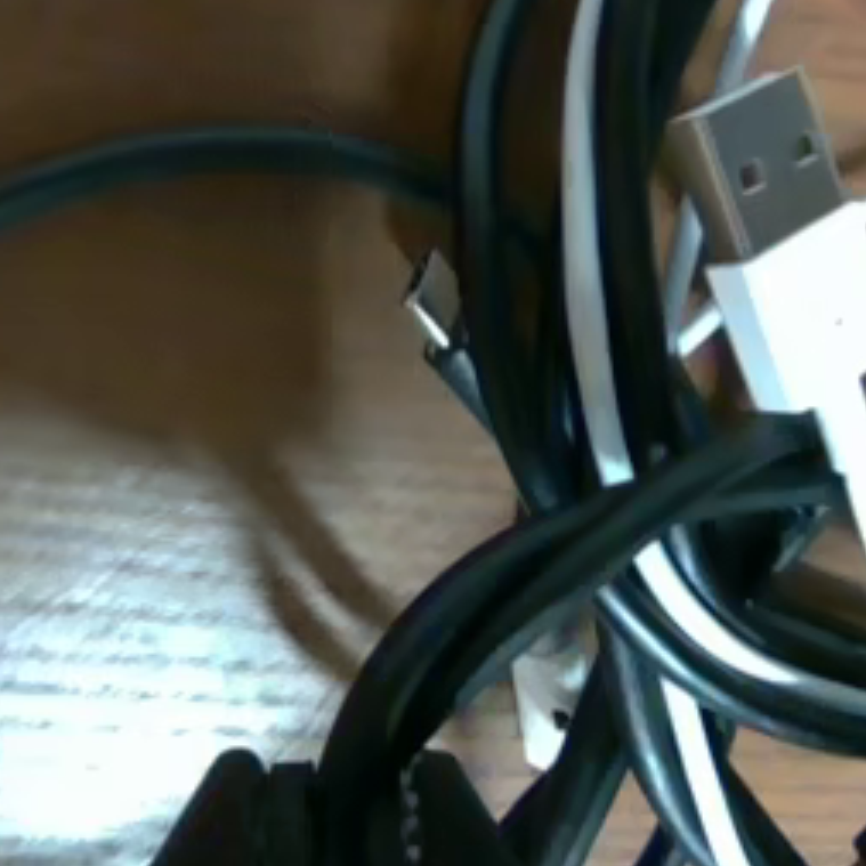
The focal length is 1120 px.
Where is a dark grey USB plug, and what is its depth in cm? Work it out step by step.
Pixel: (754, 166)
Opposite edges: (723, 95), (790, 234)
Span in the image = √((790 − 723)² + (234 − 95)²) = 154 px
True span ≈ 1.3 cm
Distance from the camera = focal length × true span / span in the image = 1120 × 1.3 / 154 = 9.5 cm
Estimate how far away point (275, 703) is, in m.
0.133
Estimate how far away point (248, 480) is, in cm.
12.4
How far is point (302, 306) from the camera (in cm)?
12.0
